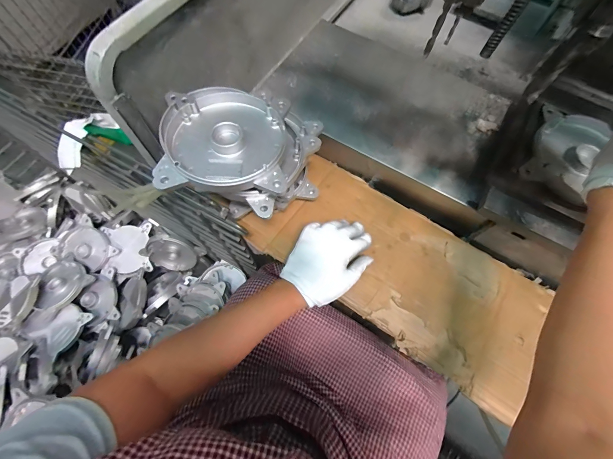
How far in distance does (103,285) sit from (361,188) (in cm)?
77.0

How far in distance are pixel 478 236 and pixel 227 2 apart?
0.532 m

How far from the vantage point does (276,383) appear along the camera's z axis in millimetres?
496

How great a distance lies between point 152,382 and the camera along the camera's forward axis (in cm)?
31.5

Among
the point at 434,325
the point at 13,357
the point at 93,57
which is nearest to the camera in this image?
the point at 93,57

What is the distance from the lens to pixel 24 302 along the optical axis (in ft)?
2.392

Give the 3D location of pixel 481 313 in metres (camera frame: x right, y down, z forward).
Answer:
(0.263, 0.127, 0.433)

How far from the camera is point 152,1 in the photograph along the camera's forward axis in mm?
328

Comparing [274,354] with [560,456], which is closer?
[560,456]

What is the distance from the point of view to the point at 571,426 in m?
0.223

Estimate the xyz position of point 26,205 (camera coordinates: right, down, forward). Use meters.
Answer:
(-0.914, -0.077, 0.943)

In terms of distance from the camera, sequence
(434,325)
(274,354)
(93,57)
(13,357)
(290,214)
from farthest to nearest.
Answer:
(13,357) → (274,354) → (290,214) → (434,325) → (93,57)

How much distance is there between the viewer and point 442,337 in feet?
1.353

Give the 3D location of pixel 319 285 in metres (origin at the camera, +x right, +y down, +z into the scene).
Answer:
(0.019, 0.079, 0.405)

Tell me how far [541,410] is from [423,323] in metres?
0.178

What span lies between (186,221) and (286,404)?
0.387 metres

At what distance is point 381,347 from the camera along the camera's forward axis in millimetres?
605

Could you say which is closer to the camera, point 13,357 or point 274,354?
point 274,354

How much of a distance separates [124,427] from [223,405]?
171 mm

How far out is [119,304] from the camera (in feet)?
2.641

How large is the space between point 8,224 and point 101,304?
46.0 centimetres

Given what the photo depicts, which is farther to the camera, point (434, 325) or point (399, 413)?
point (399, 413)

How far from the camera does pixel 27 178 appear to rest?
0.995m
